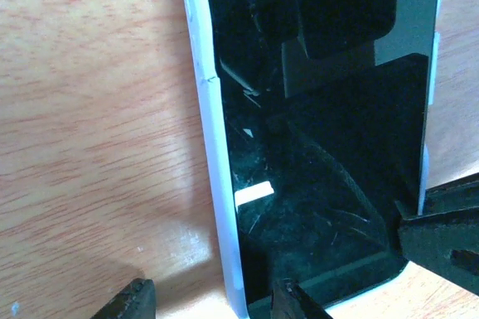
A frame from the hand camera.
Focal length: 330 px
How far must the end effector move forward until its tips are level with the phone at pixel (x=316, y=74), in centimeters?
2.0 cm
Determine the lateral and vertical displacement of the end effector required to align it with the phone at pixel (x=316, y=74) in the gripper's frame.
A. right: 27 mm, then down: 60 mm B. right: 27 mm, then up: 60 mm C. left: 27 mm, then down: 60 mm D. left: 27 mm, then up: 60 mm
B.
